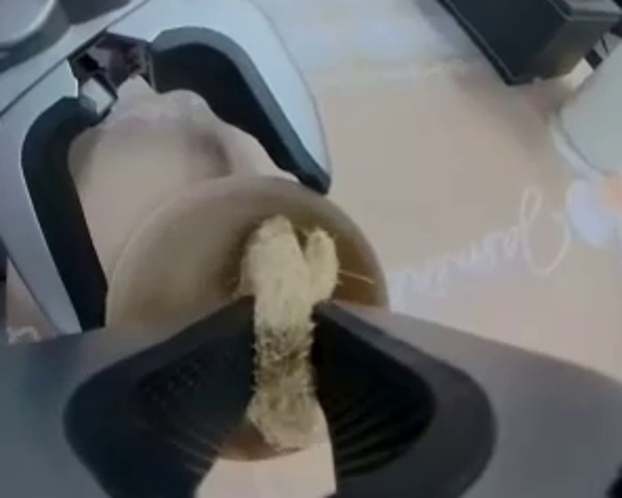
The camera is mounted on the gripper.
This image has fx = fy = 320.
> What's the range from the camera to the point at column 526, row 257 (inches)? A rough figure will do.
~8 in
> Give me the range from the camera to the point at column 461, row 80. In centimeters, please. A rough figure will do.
~24 cm
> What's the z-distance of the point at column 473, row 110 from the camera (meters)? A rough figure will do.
~0.24 m
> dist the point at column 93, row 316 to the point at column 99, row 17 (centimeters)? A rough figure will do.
~11 cm
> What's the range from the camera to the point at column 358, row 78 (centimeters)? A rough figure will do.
~23 cm
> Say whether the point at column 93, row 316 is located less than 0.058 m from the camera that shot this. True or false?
false
